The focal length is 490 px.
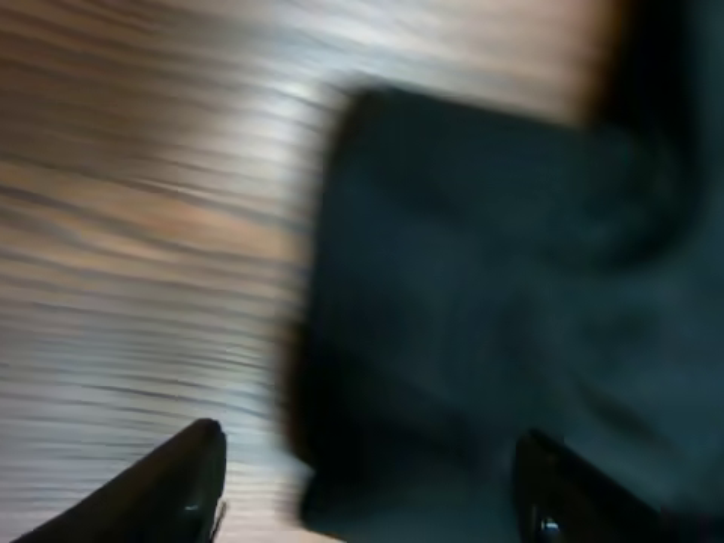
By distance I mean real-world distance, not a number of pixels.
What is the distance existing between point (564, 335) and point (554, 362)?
0.035 feet

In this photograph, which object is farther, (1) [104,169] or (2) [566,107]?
(2) [566,107]

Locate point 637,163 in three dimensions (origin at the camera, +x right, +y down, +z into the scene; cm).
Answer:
(9.0, -3.5, 15.7)

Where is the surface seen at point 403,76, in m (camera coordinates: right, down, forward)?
(0.011, -0.051, 0.128)

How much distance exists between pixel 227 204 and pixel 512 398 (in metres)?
0.117

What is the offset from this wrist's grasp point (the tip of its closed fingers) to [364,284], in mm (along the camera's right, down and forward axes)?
(-1, -30, 50)

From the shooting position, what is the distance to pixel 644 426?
197 mm

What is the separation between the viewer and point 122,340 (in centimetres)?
13.0

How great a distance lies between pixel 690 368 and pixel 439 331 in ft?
0.379

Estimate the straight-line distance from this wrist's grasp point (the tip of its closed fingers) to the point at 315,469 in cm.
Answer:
7.7

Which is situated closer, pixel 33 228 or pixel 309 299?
pixel 33 228

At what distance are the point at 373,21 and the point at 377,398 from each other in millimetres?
110

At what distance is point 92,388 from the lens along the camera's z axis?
132mm

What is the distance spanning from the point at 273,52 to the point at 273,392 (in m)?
0.095

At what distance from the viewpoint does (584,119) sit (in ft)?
0.487

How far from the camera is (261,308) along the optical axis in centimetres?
13.9

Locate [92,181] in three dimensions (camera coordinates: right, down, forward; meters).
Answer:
(-0.063, -0.021, 0.115)

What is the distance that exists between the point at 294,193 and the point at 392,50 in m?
0.045

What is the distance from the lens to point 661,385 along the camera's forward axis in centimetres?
19.2

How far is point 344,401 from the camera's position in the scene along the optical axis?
0.156 metres

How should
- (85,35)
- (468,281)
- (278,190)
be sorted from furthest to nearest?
(468,281), (278,190), (85,35)

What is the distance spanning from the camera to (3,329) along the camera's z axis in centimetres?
12.1

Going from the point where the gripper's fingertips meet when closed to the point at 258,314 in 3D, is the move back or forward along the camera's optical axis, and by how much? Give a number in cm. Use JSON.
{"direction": "forward", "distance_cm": 4.4}

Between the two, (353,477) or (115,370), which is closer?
(115,370)

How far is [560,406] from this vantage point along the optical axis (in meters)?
0.180

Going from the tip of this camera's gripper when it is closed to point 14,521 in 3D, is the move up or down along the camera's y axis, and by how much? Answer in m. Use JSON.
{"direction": "down", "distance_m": 0.036}

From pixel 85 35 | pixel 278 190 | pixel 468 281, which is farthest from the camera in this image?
pixel 468 281
